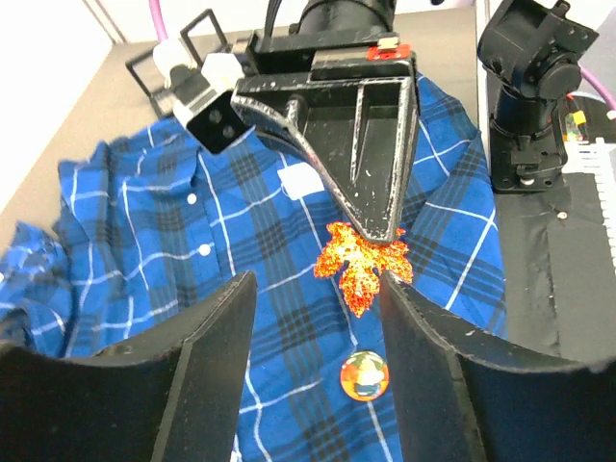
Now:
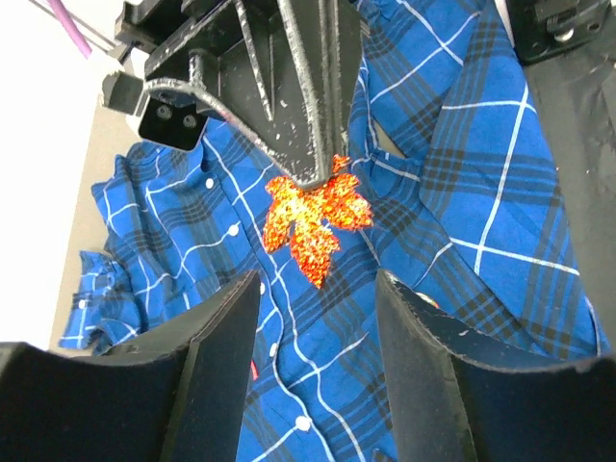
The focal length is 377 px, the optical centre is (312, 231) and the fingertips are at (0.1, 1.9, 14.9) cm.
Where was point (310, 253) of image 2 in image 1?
[359, 289]
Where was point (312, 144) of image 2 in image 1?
[388, 213]
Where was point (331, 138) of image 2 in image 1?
[398, 213]
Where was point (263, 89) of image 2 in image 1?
[355, 155]
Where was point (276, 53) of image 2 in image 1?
[369, 133]
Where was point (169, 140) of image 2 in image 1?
[207, 141]
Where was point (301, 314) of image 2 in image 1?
[259, 346]
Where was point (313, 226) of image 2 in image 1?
[366, 270]
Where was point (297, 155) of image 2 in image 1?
[372, 215]
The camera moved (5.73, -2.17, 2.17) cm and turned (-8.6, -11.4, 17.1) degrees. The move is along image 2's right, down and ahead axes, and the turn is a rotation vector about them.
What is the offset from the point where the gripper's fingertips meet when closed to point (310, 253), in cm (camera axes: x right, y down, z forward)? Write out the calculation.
Same point in image 1: (359, 289)
Lens distortion: small
Without the rotation = (359, 289) rotated by (8.6, 11.4, -17.1) degrees = (444, 206)
Shift in x = 444 - 310 = 134 px
Pixels from centre = 444 - 312 = 132 px
Depth = (focal length · move right - pixels from centre · move ahead) / shift = (377 · 5.73 - 132 · 2.17) / 134 = (2160.21 - 286.44) / 134 = 1873.77 / 134 = 14.0 cm
Right of the camera = (x - centre x) · depth / focal length = (310 - 312) · 14.0 / 377 = -0.1 cm
Down from the camera = (y - centre y) · depth / focal length = (253 - 231) · 14.0 / 377 = 0.8 cm
From the fingertips = (right, down, depth) - fingertips = (-0.1, 0.8, 14.0) - (0.1, 1.9, 14.9) = (-0.2, -1.1, -0.9) cm
Between the fingers? maybe
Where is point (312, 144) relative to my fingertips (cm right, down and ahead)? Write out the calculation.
Same point in image 1: (388, 213)
Lens distortion: small
Without the rotation = (388, 213) rotated by (8.6, 11.4, -17.1) degrees = (454, 118)
Shift in x = 454 - 312 = 142 px
Pixels from centre = 454 - 312 = 142 px
Depth = (focal length · move right - pixels from centre · move ahead) / shift = (377 · 5.73 - 142 · 2.17) / 142 = (2160.21 - 308.14) / 142 = 1852.07 / 142 = 13.0 cm
Right of the camera = (x - centre x) · depth / focal length = (312 - 312) · 13.0 / 377 = 0.0 cm
Down from the camera = (y - centre y) · depth / focal length = (144 - 231) · 13.0 / 377 = -3.0 cm
From the fingertips = (right, down, depth) - fingertips = (0.0, -3.0, 13.0) - (0.1, 1.9, 14.9) = (-0.1, -4.9, -1.9) cm
Between the fingers? no
